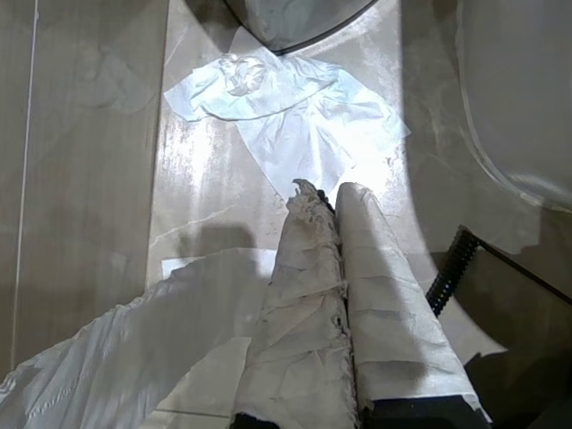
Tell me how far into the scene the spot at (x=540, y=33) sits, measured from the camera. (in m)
0.419
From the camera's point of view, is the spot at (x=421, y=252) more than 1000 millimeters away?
no
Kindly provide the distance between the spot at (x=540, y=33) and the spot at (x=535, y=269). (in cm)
25.8
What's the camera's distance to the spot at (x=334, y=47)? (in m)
0.549
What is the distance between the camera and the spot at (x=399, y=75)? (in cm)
55.0
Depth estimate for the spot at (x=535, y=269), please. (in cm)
55.8
